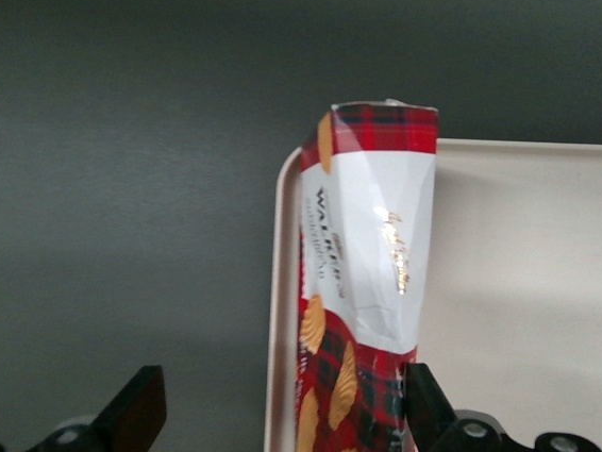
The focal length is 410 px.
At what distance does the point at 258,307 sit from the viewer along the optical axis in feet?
0.884

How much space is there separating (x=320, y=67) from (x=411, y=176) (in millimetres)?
156

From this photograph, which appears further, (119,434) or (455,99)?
(455,99)

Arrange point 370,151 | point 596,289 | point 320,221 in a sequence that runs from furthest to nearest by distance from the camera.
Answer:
point 596,289
point 320,221
point 370,151

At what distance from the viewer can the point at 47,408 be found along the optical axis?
28.4 cm

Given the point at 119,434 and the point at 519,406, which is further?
the point at 519,406

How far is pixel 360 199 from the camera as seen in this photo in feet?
0.473

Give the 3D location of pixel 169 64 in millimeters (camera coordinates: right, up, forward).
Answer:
(-87, 108, 279)

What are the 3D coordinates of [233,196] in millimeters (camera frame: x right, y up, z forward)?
(-44, 19, 273)

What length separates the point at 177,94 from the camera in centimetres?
27.9

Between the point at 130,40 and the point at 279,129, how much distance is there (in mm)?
119

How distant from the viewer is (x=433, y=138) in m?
0.142

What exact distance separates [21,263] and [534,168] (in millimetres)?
345

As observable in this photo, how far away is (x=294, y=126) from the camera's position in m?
0.269

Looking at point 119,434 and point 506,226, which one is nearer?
point 119,434

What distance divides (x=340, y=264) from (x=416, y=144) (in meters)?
0.051

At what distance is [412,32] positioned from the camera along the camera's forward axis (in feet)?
0.862

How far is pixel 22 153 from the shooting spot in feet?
0.950

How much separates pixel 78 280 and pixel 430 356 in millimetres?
239

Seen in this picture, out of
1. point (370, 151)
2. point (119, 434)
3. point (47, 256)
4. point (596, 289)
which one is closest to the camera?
point (119, 434)

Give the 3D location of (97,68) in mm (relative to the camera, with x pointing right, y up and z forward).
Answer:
(-138, 107, 285)

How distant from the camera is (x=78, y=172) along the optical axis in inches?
11.21
